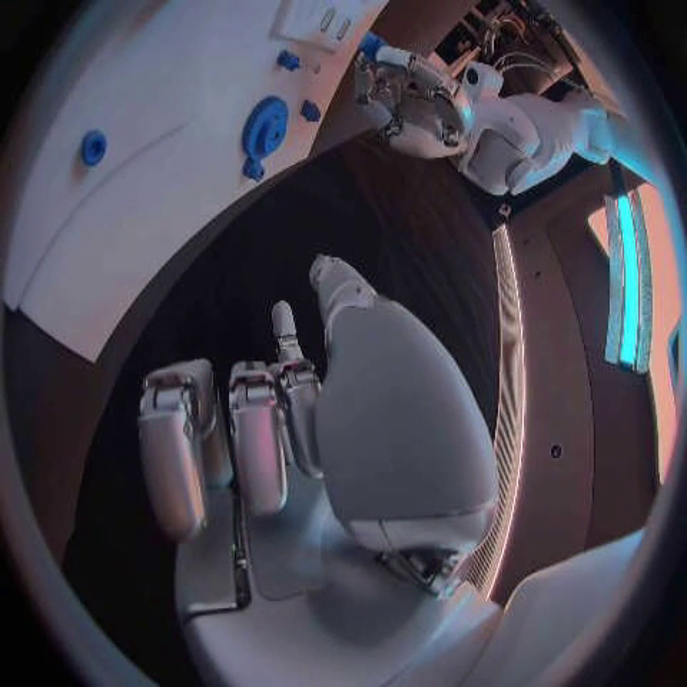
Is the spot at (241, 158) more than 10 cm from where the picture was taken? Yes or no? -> yes
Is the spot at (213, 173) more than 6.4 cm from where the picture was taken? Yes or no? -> yes
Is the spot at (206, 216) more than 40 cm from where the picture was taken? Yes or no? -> no
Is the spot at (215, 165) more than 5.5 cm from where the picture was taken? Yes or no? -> yes
